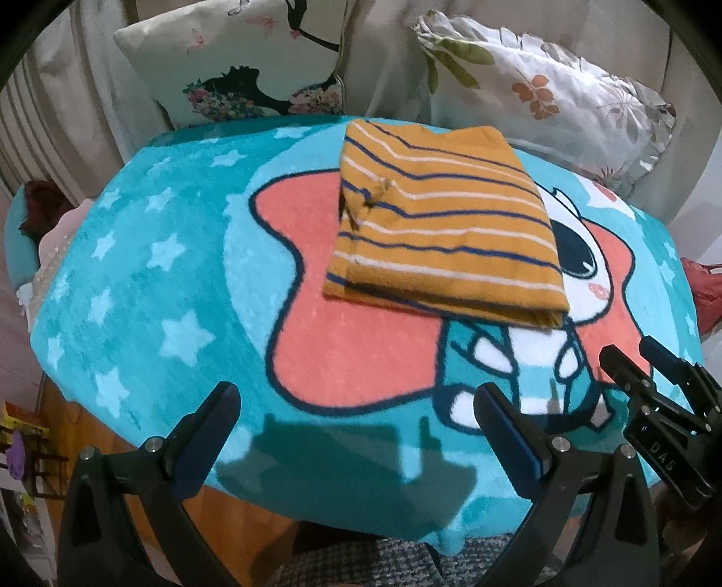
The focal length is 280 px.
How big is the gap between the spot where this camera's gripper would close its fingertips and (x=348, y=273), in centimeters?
8.3

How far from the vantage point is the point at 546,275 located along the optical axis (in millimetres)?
190

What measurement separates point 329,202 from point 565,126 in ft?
1.289

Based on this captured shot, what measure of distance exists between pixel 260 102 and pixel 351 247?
335mm

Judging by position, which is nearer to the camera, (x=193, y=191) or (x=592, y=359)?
(x=592, y=359)

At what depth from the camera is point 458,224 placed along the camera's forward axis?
21.1cm

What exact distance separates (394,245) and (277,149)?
259 mm

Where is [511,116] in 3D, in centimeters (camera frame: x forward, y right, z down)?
(30.7, 23.7, -28.7)

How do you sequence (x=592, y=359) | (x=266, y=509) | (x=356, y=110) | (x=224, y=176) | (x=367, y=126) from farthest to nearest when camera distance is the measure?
(x=356, y=110)
(x=224, y=176)
(x=367, y=126)
(x=592, y=359)
(x=266, y=509)

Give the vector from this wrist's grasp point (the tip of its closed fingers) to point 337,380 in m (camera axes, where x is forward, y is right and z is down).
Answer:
(0.070, -0.015, 0.023)

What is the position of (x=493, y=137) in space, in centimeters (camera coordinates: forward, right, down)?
(29.2, 18.2, -22.1)

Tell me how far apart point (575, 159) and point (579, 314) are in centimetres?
31.0

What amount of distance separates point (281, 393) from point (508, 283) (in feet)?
0.632

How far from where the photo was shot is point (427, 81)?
0.321 m

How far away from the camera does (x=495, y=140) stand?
28.7 centimetres

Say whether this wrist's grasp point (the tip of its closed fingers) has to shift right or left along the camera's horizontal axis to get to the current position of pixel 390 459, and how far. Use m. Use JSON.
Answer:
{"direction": "right", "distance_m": 0.023}

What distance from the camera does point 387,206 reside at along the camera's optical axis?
215 millimetres

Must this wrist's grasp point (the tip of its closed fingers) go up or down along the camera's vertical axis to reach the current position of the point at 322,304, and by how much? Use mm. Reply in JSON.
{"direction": "up", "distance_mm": 34}

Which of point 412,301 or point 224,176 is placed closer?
point 412,301

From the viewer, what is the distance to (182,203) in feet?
0.961

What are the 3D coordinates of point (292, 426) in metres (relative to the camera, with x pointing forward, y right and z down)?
(0.184, -0.048, 0.090)

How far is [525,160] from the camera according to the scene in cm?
34.5

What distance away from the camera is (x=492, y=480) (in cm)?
16.2

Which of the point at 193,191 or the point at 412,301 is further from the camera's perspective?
the point at 193,191

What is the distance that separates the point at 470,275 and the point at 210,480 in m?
0.256

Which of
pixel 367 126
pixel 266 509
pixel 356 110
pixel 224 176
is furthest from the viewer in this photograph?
pixel 356 110

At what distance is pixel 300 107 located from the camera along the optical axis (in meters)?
0.359
